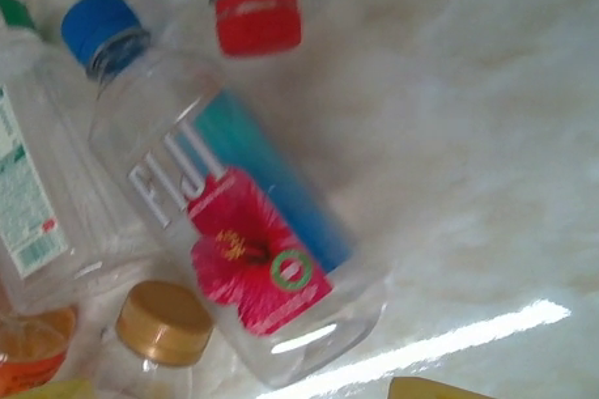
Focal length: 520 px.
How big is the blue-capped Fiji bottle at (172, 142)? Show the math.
Actual size ≈ 16.2 cm
Endpoints: (68, 11), (341, 353)
Size in the image = sqrt((341 - 68)^2 + (353 - 11)^2) = 438 px
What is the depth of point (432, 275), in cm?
20.4
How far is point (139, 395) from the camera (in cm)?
22.9
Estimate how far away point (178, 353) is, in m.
0.208
